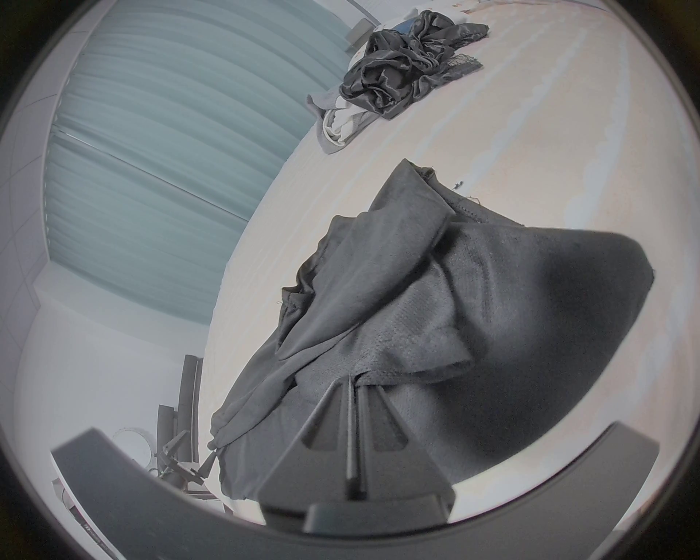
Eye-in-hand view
What's the range from the camera to pixel (460, 182)?
~0.119 m
What's the range from the camera to pixel (482, 137)?
~0.111 m
What's the range from the camera to pixel (236, 377)?
~0.330 m
What's the range from the camera to pixel (298, 261)?
~0.271 m
